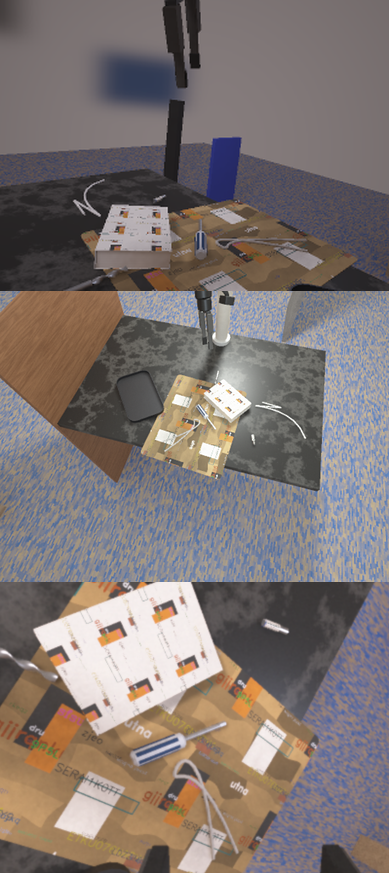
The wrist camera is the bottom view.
> In gripper-forward terms, how far away is the battery from the tips?
~14.8 in
> In gripper-forward terms, how far away is the screwdriver at (167, 745) from the tips?
~11.3 in
> In gripper-forward terms, how far away is the book from the tips?
~10.0 in
> how far left right up down to get on the battery
2.8 in to the right / 5.4 in up
> Right or left: which way to slide the gripper toward the book?
left
> In the tool frame, what's the up-or-down component of the offset to the book from the tool axis?
3.8 in up
> For alignment with the screwdriver at (167, 745), what lateral step should the arm take?
3.0 in to the left
